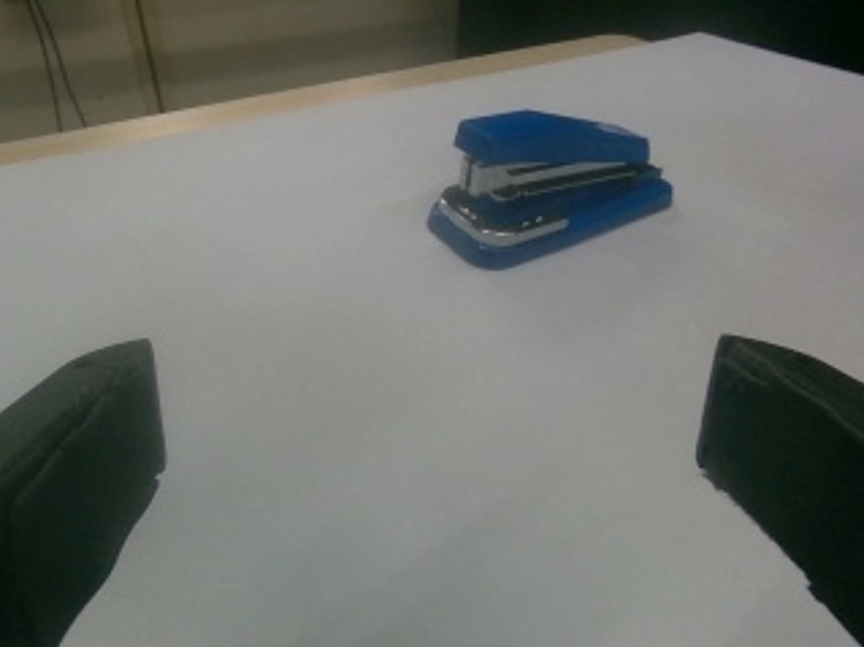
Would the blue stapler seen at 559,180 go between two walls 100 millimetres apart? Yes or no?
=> Yes
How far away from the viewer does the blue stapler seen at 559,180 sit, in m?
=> 0.289 metres or so.
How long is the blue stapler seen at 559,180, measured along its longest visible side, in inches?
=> close to 4.6 inches
